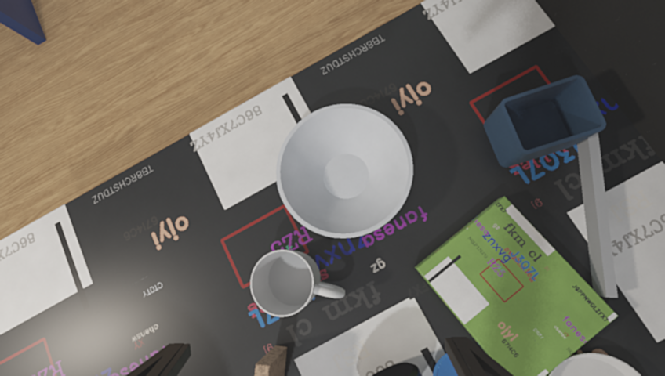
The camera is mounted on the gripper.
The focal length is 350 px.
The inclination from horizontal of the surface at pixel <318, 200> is 39°.
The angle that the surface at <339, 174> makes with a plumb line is 90°.
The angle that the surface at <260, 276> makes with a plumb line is 1°.
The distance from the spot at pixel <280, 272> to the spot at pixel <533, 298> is 11.3 inches.
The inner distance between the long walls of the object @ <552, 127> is 2.2 inches.
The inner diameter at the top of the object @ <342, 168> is 5.9 inches.
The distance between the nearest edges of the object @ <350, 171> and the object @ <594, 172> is 7.8 inches.
